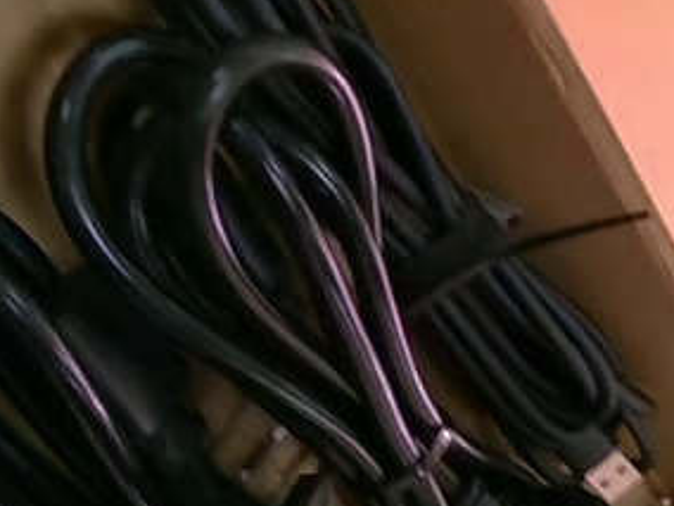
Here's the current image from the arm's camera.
- Next: the spot at [122, 364] or the spot at [504, 367], which is closer to the camera?
- The spot at [122, 364]
- Looking at this photo, what's the depth of the spot at [302, 138]?
- 17.6 centimeters
- 40 centimeters — is the spot at [383, 10] closer than that to the camera? Answer yes or no.
- Yes
- What distance is the spot at [509, 488] from the camera at?
- 19.9 centimeters
- Give me the depth of the spot at [366, 298].
- 18.0 centimeters
